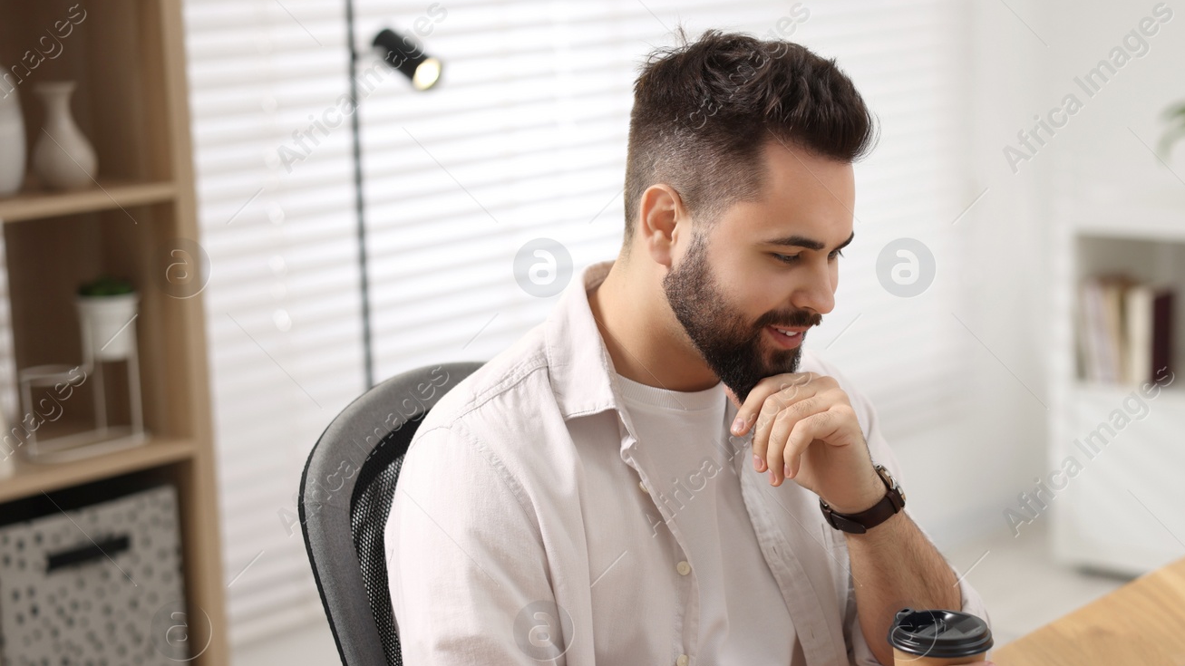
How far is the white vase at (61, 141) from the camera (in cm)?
225.8
